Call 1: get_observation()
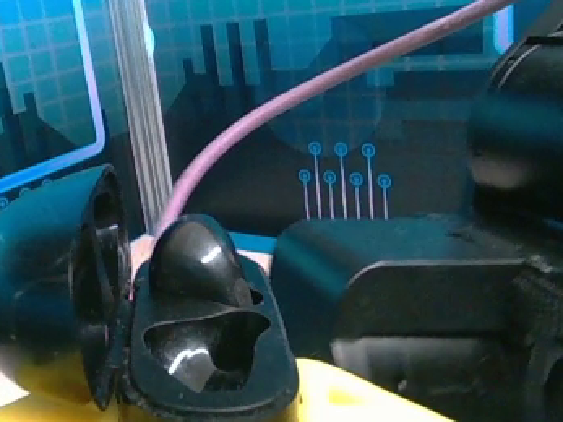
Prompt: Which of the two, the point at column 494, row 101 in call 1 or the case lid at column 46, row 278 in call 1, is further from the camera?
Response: the point at column 494, row 101 in call 1

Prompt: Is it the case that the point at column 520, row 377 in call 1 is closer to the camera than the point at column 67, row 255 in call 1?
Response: no

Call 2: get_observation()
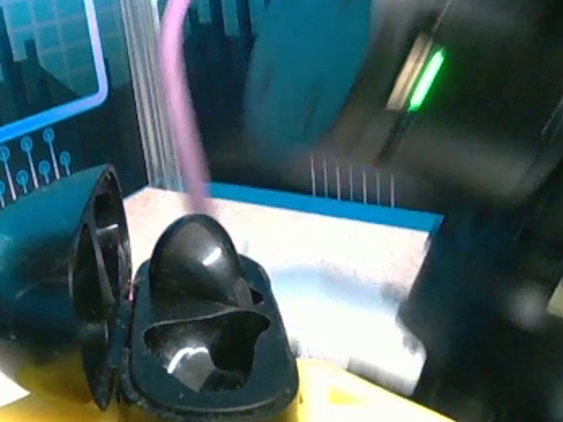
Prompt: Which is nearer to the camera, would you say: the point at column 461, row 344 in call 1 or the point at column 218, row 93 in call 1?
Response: the point at column 461, row 344 in call 1

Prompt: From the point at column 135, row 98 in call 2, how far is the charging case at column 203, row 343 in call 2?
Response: 89 cm

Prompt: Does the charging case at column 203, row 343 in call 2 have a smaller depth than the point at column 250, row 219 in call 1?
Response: yes

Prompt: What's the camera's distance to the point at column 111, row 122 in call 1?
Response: 90 cm

